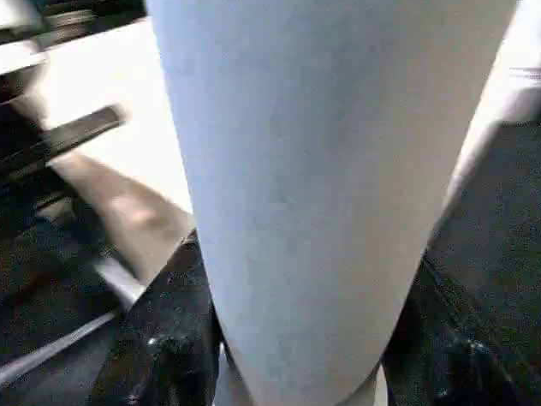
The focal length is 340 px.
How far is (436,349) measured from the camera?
6.6cm

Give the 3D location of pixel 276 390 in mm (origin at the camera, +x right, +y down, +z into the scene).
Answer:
(1, 44, 79)

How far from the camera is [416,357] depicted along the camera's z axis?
0.071 metres

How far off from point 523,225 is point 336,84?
0.755 ft

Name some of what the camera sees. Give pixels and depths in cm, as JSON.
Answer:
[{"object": "tube", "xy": [295, 169], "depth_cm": 5.0}]

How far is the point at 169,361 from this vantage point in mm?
61

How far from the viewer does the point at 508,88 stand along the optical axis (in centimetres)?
29.4

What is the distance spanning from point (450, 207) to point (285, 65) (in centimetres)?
22.3

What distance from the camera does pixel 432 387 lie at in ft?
0.218

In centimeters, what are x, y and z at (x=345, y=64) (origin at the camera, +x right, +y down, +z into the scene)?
(0.9, -1.7, 4.2)

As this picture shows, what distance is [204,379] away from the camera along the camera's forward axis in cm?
6.7

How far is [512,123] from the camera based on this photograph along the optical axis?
0.312 metres

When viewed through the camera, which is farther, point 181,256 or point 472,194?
point 472,194

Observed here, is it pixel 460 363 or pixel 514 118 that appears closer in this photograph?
pixel 460 363

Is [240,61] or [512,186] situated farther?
[512,186]

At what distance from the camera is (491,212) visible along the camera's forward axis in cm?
22.6

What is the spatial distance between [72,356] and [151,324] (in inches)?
4.58

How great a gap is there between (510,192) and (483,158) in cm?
4.4
